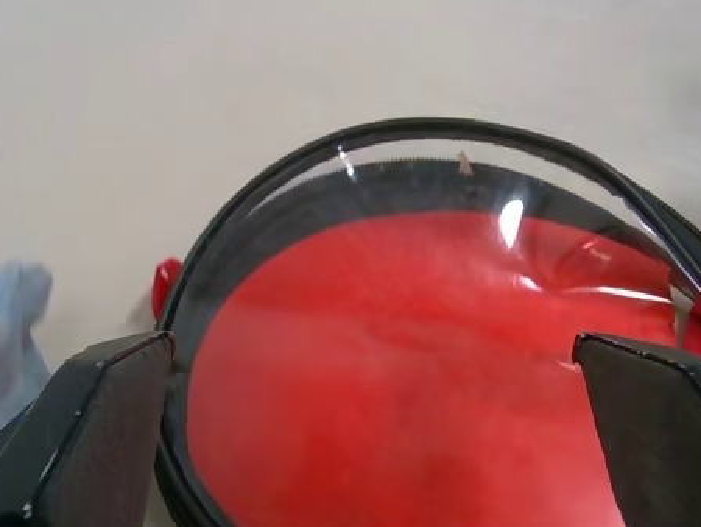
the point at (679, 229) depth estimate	190 mm.
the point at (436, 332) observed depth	168 mm.
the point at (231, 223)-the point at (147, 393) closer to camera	The point at (147, 393).
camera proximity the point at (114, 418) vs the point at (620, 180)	The point at (114, 418).
